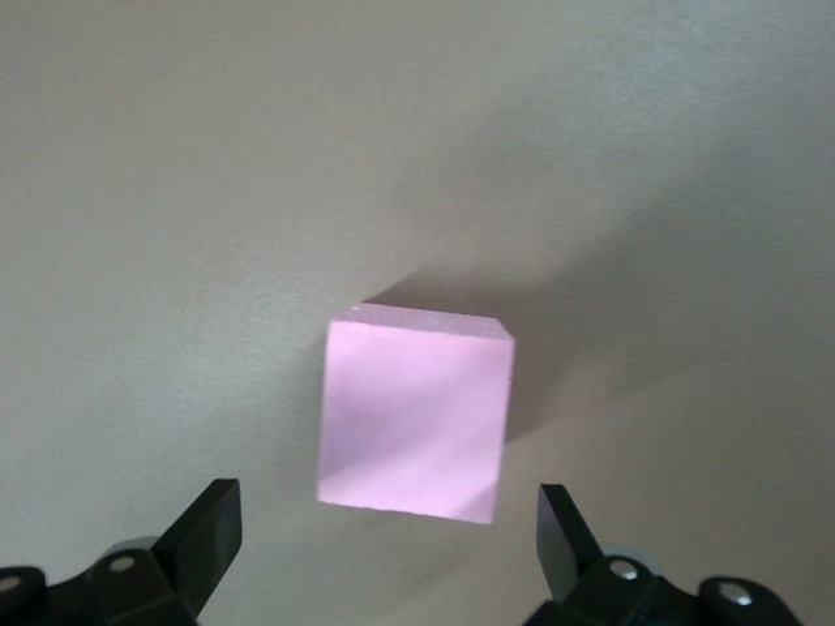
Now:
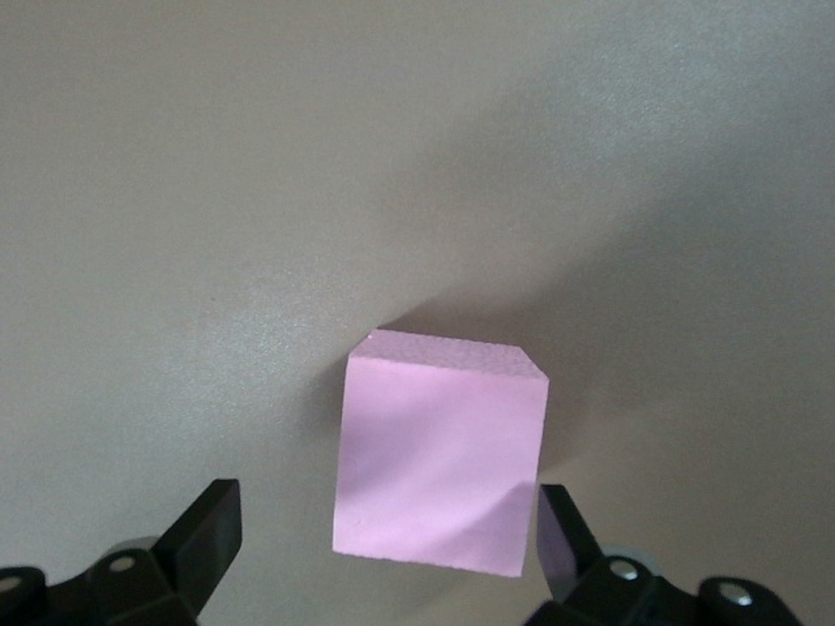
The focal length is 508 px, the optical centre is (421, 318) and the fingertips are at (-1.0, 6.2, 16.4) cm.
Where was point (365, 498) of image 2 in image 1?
[348, 452]
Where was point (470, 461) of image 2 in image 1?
[442, 416]
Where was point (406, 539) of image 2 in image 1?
[385, 489]
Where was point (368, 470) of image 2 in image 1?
[349, 425]
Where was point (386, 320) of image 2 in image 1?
[372, 294]
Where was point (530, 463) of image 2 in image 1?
[497, 419]
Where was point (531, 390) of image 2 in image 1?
[498, 350]
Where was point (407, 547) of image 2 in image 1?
[387, 496]
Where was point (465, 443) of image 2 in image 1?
[438, 400]
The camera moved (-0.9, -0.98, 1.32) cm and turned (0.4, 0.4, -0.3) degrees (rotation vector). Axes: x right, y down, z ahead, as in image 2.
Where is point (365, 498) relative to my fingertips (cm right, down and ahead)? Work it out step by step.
Match in image 1: (348, 452)
Lens distortion: small
With the camera's turn undone = (348, 452) rotated by (-0.4, -0.4, 0.3) degrees = (344, 456)
Disparity in y = 456 - 498 = -42 px
Pixels from centre = 456 - 318 = 138 px
Depth = (focal length * move down - pixels from centre * move ahead) / disparity = (508 * (-0.98) - 138 * 1.32) / (-42) = (-497.84 - 182.16) / (-42) = -680 / (-42) = 16.2 cm
Right of the camera = (x - centre x) * depth / focal length = (365 - 421) * 16.2 / 508 = -1.8 cm
Down from the camera = (y - centre y) * depth / focal length = (498 - 318) * 16.2 / 508 = 5.7 cm
From the fingertips = (right, down, depth) - fingertips = (-1.8, 5.7, 16.2) - (-1.0, 6.2, 16.4) = (-0.8, -0.5, -0.2) cm
Would the fingertips close on that exact spot? yes
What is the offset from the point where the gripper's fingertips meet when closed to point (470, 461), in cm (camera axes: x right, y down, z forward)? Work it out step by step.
Match in image 1: (442, 416)
Lens distortion: small
With the camera's turn undone = (442, 416) rotated by (-0.4, -0.4, 0.3) degrees = (438, 420)
Disparity in y = 420 - 461 = -41 px
Pixels from centre = 420 - 318 = 102 px
Depth = (focal length * move down - pixels from centre * move ahead) / disparity = (508 * (-0.98) - 102 * 1.32) / (-41) = (-497.84 - 134.64) / (-41) = -632.48 / (-41) = 15.4 cm
Right of the camera = (x - centre x) * depth / focal length = (470 - 421) * 15.4 / 508 = 1.5 cm
Down from the camera = (y - centre y) * depth / focal length = (461 - 318) * 15.4 / 508 = 4.3 cm
From the fingertips = (right, down, depth) - fingertips = (1.5, 4.3, 15.4) - (-1.0, 6.2, 16.4) = (2.5, -1.9, -1.0) cm
Would the fingertips close on that exact spot? no
